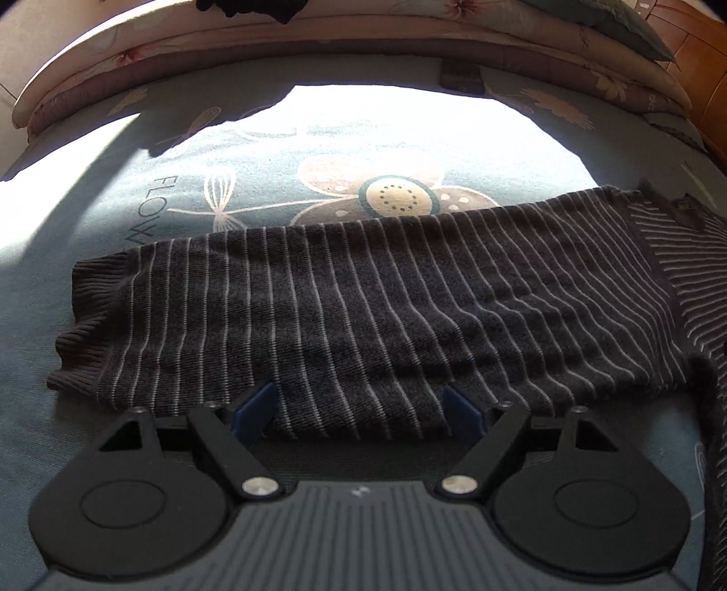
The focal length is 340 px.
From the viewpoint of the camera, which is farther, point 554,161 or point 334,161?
point 554,161

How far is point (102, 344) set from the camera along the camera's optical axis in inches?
6.57

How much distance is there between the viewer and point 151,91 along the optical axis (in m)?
0.439

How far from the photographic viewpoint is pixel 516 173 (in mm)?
298

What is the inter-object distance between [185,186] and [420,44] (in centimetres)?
56.0

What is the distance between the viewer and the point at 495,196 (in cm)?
27.4

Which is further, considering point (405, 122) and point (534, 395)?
point (405, 122)

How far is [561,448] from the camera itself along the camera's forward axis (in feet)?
0.226

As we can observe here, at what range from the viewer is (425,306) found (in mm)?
200

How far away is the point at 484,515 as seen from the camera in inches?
1.97

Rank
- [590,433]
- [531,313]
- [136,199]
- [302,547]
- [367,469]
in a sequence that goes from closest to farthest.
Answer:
[302,547] < [590,433] < [367,469] < [531,313] < [136,199]

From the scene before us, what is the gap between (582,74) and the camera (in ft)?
1.808

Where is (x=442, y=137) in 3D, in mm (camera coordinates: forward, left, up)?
(326, -89, 182)

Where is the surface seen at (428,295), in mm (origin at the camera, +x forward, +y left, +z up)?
(205, -42, 7)

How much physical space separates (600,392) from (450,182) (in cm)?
20.9

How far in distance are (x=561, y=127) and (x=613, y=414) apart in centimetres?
44.4

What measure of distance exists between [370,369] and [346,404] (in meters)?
0.023
